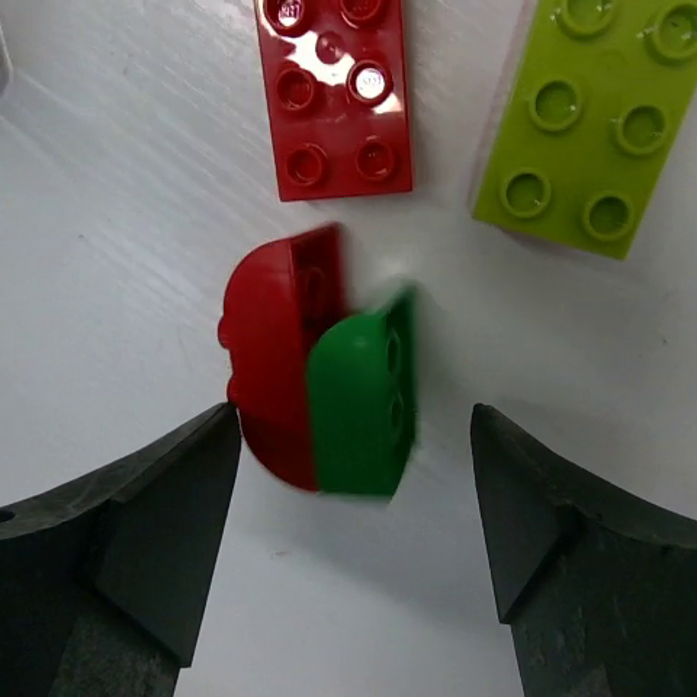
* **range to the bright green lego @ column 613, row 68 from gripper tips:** 9.7 centimeters
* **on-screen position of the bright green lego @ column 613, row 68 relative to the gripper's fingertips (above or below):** above
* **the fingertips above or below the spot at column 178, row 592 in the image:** above
